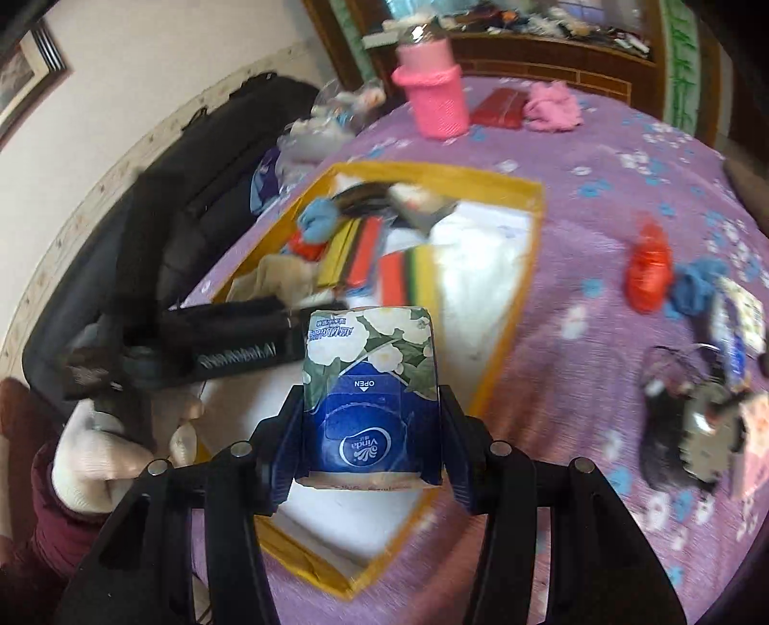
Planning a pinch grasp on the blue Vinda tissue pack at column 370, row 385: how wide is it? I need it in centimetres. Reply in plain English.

From the image, the width of the blue Vinda tissue pack at column 370, row 385 is estimated at 5.1 cm.

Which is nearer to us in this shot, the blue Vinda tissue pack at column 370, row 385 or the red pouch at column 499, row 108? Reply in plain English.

Measured from the camera, the closer of the blue Vinda tissue pack at column 370, row 385 and the red pouch at column 499, row 108 is the blue Vinda tissue pack.

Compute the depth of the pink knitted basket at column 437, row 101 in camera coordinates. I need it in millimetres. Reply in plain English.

Looking through the camera, the pink knitted basket at column 437, row 101 is about 307 mm away.

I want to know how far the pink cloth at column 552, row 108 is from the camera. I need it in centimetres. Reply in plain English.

Along the camera's viewing axis, the pink cloth at column 552, row 108 is 28.9 cm out.

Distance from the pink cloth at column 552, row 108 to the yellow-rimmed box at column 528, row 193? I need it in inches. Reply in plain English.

Measured in 3D, the distance from the yellow-rimmed box at column 528, row 193 to the pink cloth at column 552, row 108 is 9.7 in.

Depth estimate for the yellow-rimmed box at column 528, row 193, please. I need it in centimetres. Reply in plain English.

The z-distance from the camera to the yellow-rimmed box at column 528, row 193 is 21.1 cm.

